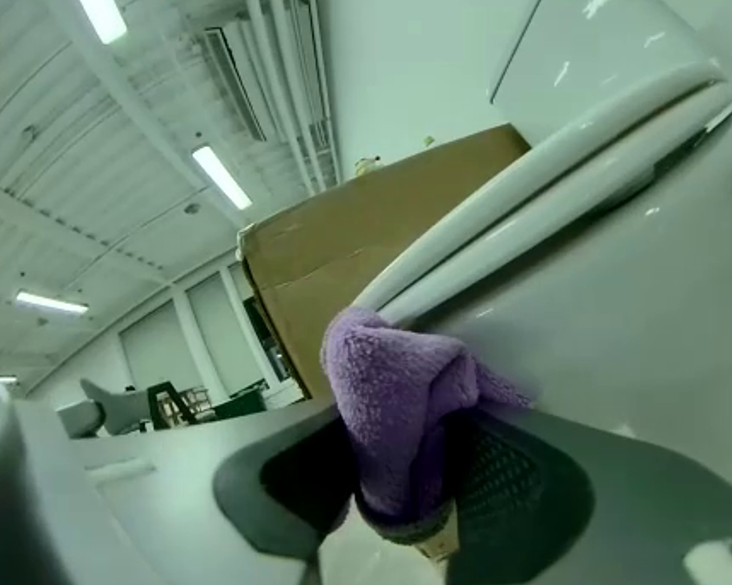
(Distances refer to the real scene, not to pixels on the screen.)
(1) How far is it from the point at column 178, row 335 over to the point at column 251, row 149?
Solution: 3372 mm.
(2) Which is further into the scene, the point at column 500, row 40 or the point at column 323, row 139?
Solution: The point at column 323, row 139.
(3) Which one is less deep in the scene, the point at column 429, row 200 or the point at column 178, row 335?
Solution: The point at column 429, row 200.
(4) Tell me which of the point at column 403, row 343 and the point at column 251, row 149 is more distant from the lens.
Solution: The point at column 251, row 149.
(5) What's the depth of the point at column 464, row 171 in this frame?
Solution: 445 mm.
